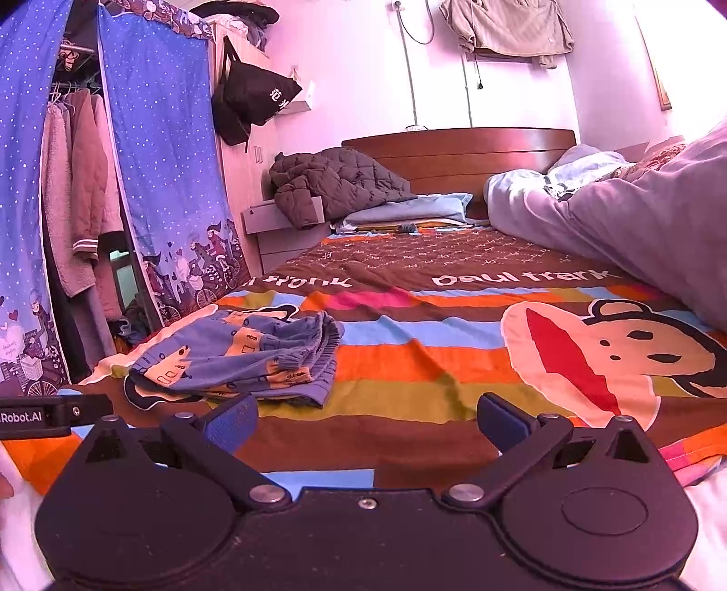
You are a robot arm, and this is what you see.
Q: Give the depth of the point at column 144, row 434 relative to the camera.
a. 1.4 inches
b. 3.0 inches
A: b. 3.0 inches
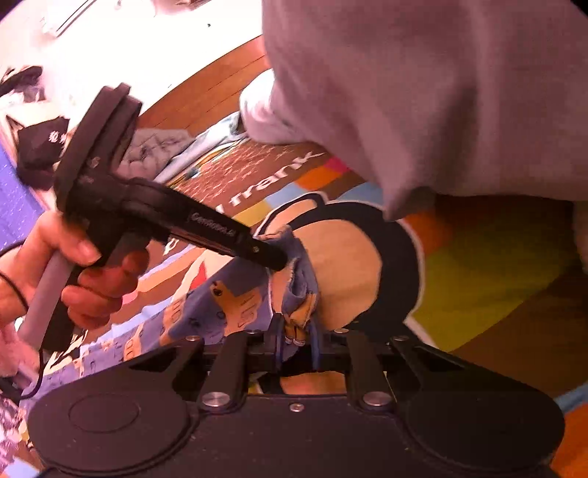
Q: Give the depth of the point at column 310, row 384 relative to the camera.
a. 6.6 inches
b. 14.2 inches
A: a. 6.6 inches
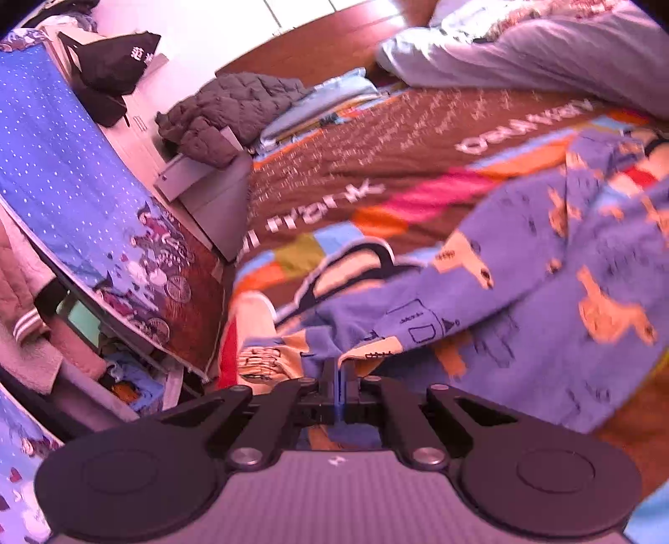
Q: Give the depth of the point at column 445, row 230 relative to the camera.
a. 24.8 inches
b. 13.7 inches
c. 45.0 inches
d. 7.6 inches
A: b. 13.7 inches
